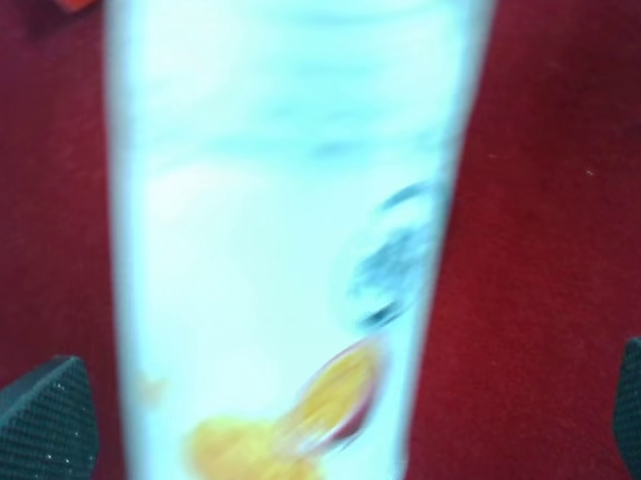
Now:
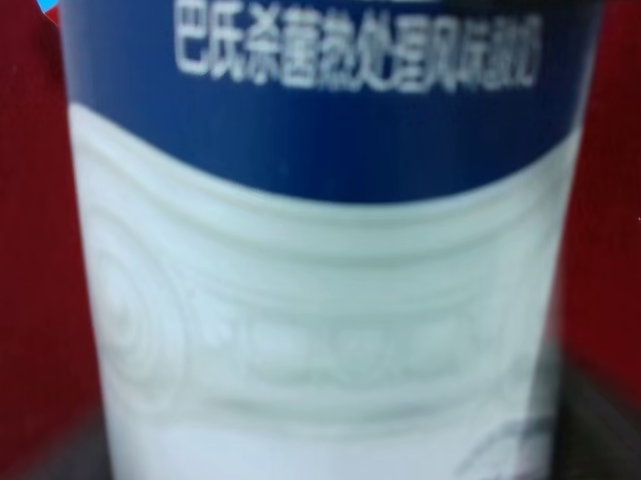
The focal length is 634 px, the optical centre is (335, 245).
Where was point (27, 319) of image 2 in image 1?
out of view
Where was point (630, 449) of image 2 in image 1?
moved
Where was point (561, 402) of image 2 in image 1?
moved
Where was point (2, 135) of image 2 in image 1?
out of view
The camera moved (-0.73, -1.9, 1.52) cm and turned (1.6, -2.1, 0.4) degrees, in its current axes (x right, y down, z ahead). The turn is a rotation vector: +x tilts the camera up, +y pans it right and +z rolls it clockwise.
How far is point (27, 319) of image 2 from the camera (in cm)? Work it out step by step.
Same point in image 1: out of view, so can't triangulate
Depth ≈ 40.4 cm
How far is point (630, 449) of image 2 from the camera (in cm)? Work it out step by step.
Same point in image 1: it moved, so can't triangulate
Depth ≈ 7.8 cm
